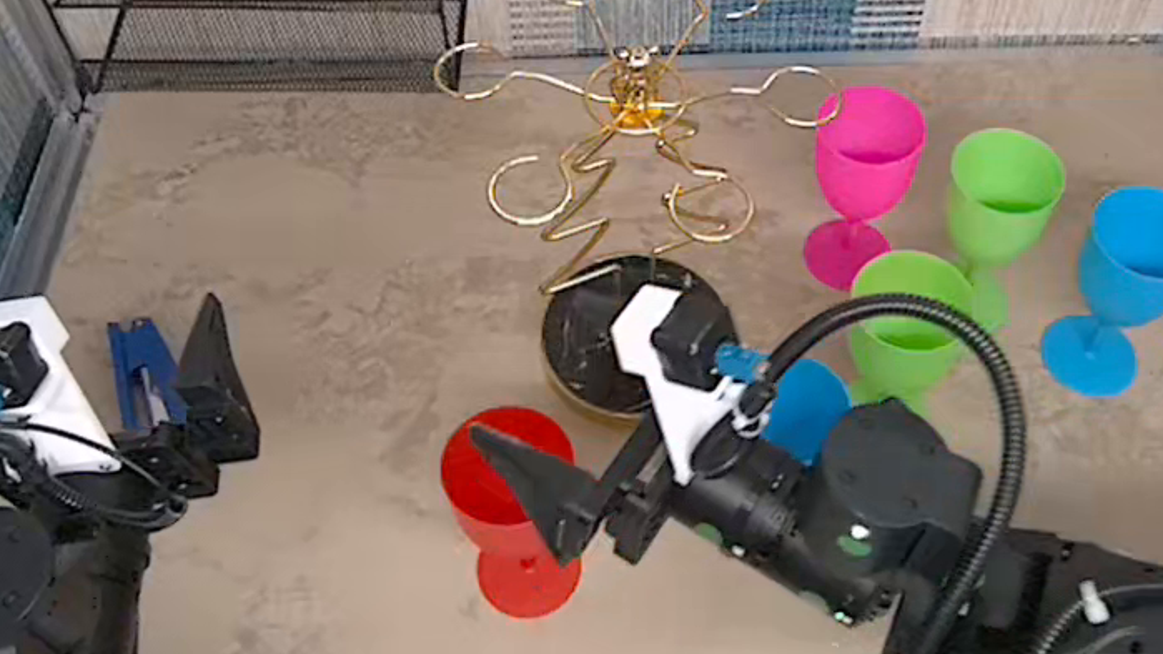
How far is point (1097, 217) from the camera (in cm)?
89.9
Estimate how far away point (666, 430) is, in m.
0.576
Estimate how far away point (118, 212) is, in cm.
112.9
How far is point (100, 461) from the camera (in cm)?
61.9
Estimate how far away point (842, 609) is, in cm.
58.3
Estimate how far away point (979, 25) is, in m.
1.248
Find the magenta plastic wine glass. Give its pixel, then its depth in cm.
(869, 155), 94.9 cm
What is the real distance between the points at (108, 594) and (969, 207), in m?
0.610
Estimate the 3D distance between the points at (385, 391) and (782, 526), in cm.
49.0
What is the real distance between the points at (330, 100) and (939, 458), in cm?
81.7
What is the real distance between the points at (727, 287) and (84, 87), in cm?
67.1
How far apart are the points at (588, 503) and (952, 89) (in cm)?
75.3
